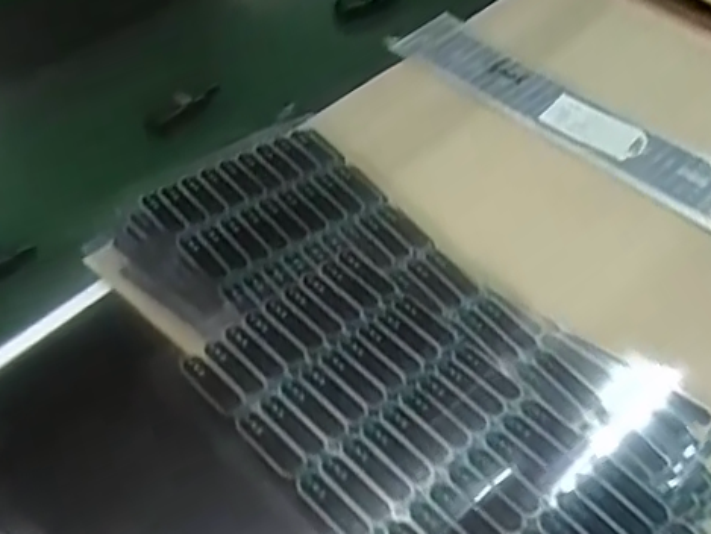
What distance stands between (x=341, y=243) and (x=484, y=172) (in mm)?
182

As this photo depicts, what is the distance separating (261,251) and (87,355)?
0.11m

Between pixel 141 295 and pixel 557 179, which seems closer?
pixel 141 295

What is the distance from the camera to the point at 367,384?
41.3cm

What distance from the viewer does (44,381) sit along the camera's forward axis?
40.2 cm

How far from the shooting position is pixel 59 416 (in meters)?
0.39

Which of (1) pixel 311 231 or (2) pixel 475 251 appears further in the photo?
(2) pixel 475 251

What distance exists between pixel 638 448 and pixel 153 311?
0.24m

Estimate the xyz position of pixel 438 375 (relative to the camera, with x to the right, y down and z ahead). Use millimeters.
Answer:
(41, 53, 421)

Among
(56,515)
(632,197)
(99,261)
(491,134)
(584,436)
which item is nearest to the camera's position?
(56,515)

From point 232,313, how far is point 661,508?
220 mm

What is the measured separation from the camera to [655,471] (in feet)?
1.32

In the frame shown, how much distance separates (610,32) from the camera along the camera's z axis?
752 millimetres

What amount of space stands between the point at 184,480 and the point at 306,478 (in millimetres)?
54

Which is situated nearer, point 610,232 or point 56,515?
point 56,515

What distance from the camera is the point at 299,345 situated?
0.42m

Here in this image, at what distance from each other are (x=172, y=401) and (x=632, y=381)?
227 millimetres

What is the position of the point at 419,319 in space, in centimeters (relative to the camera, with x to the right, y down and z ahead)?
(3.3, 2.7, 44.4)

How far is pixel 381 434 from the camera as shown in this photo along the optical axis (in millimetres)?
396

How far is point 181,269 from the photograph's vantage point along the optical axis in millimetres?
453

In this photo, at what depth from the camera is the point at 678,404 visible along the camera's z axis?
431mm

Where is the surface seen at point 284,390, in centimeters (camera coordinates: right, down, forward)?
(-3.4, 5.8, 40.5)

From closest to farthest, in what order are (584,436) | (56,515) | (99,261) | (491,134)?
(56,515)
(584,436)
(99,261)
(491,134)
